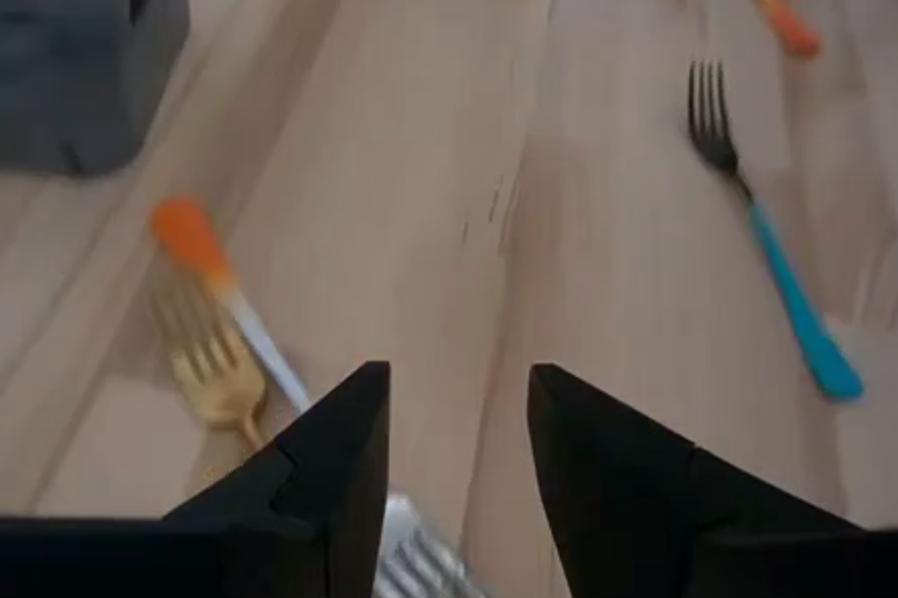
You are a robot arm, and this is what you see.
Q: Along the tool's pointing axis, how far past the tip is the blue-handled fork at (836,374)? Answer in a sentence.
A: Looking down the gripper's axis, the fingertips are behind the blue-handled fork at (836,374) by 142 mm.
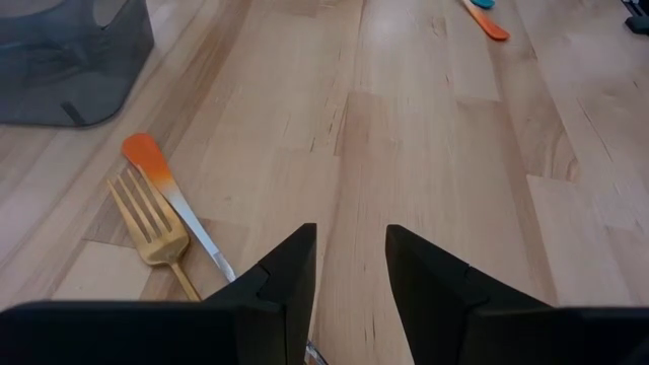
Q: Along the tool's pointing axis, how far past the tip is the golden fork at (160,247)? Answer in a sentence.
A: Looking down the gripper's axis, the fingertips are behind the golden fork at (160,247) by 64 mm.
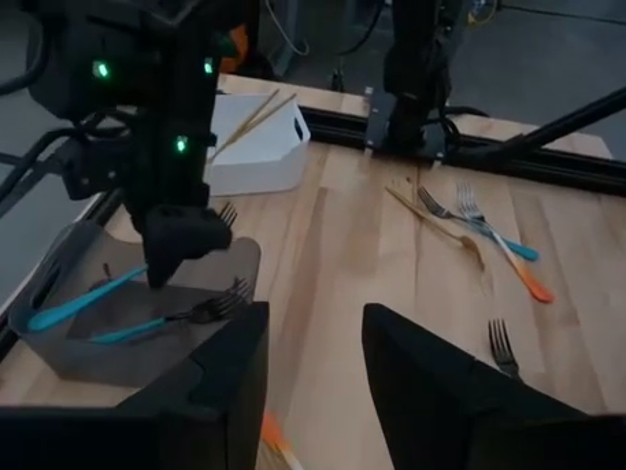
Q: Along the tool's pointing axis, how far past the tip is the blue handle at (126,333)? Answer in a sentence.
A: Looking down the gripper's axis, the fingertips are behind the blue handle at (126,333) by 282 mm.
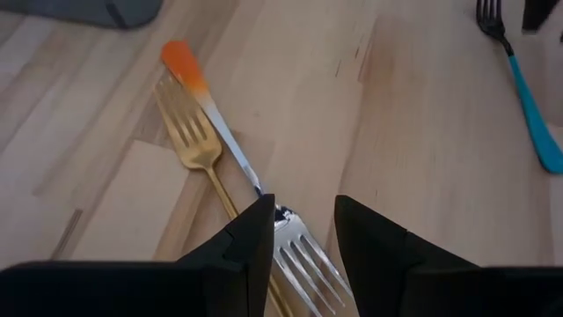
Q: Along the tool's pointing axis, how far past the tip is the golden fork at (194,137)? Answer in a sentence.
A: Looking down the gripper's axis, the fingertips are behind the golden fork at (194,137) by 81 mm.
